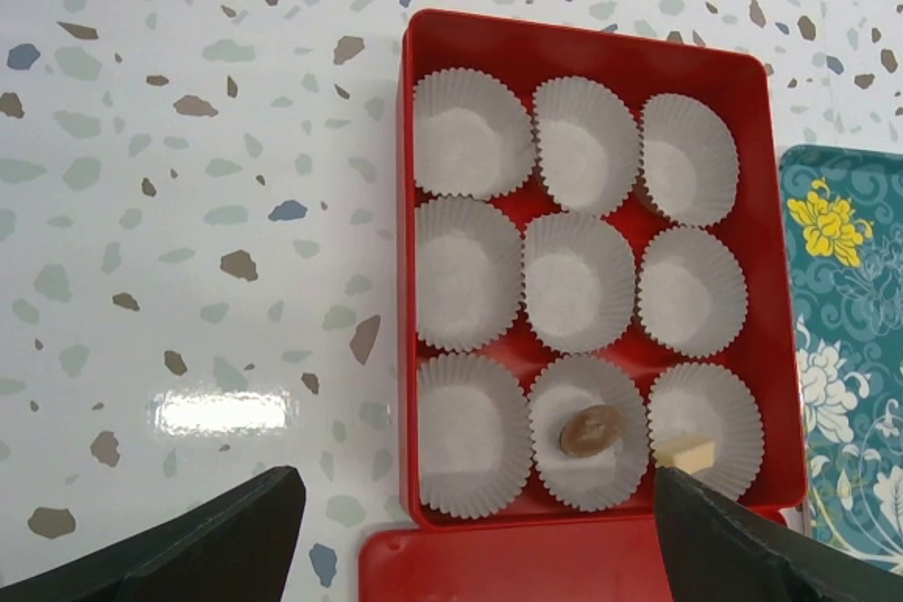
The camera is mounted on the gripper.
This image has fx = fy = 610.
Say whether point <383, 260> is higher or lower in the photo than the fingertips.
Point <383, 260> is higher in the photo.
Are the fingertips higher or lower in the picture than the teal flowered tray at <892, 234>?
In the picture, the fingertips appear lower than the teal flowered tray at <892, 234>.
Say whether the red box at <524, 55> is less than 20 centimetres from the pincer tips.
nope
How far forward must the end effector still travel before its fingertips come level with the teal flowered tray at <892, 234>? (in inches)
10.6 inches forward.
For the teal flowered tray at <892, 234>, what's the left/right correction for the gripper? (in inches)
10.8 inches to the right, more or less.
